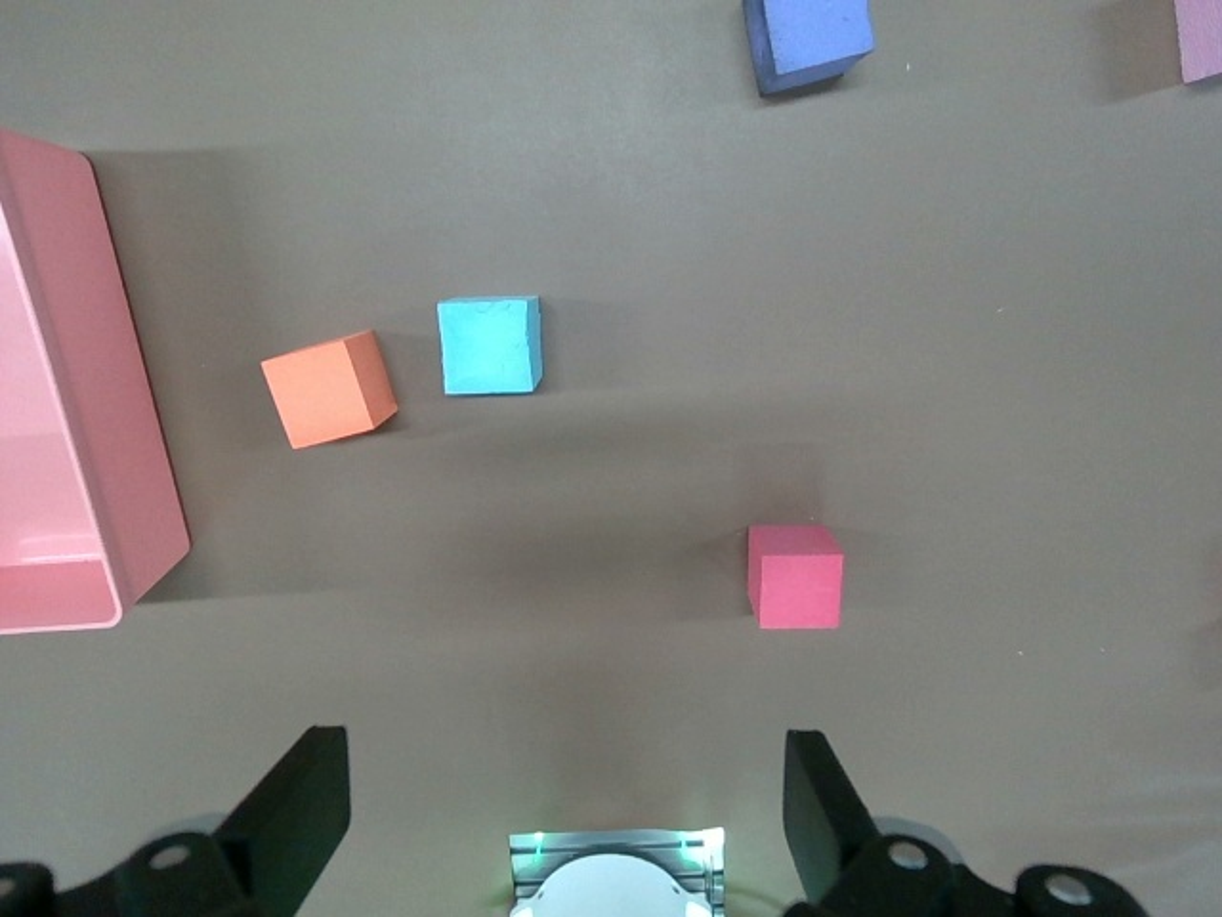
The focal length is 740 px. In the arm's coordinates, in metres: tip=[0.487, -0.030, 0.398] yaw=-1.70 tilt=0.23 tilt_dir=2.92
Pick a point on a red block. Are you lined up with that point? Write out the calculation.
Red block: at (795, 562)
Where the gripper would land: (613, 380)
Gap right in the picture: about 0.129 m
Gap up in the picture: about -0.123 m
Picture right, in the arm's axes = (cos(yaw), sin(yaw)) = (cos(-1.70), sin(-1.70)) = (-0.129, -0.992)
Picture up, in the arm's axes = (-sin(yaw), cos(yaw)) = (0.992, -0.129)
Move = gap right * picture right + gap up * picture up = 0.129 * (-0.129, -0.992) + (-0.123) * (0.992, -0.129) = (-0.139, -0.112) m
New position = tip + move = (0.487, -0.030) + (-0.139, -0.112) = (0.348, -0.142) m
Distance to move = sqrt((-0.139)^2 + (-0.112)^2) = 0.179 m
Lined up (within 0.02 m)? 0.179 >= 0.02, so no
